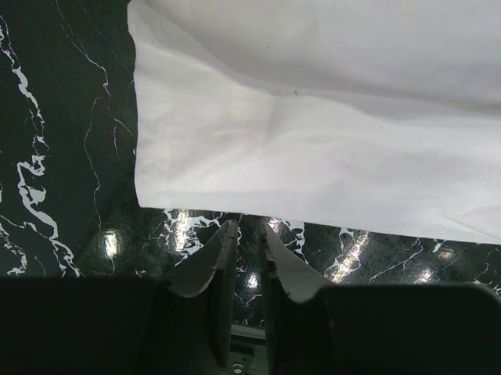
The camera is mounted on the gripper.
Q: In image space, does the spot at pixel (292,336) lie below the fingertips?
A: Yes.
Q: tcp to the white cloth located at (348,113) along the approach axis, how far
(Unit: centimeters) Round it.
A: The white cloth located at (348,113) is 7 cm ahead.
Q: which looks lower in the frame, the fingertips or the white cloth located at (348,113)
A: In the frame, the fingertips appear lower than the white cloth located at (348,113).
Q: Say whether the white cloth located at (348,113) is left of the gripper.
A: no
